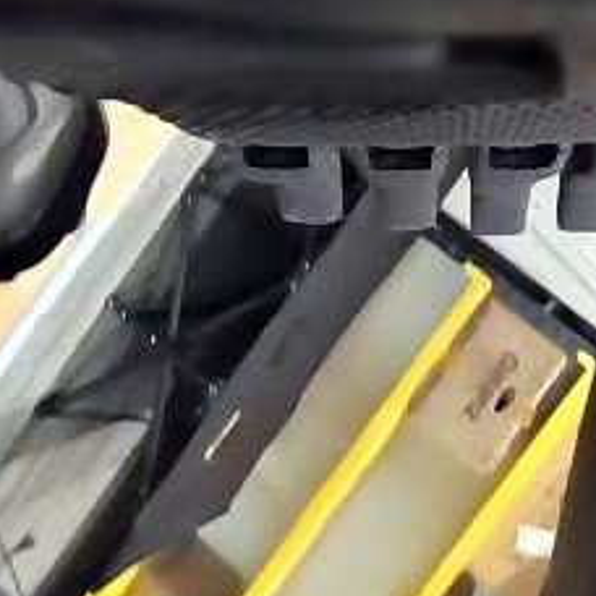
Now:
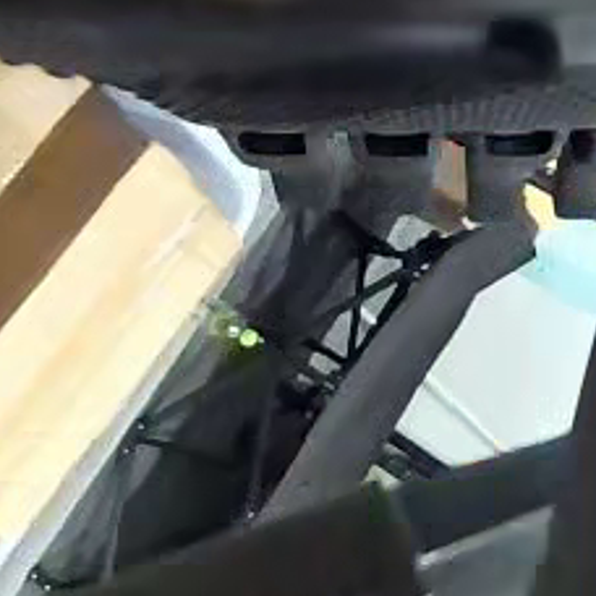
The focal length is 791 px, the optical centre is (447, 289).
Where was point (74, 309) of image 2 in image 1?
out of view
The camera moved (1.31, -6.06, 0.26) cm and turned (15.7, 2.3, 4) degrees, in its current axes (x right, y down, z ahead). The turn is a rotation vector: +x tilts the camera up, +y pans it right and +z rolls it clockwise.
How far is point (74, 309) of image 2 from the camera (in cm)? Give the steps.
Same point in image 1: out of view, so can't triangulate
Depth ≈ 46.9 cm
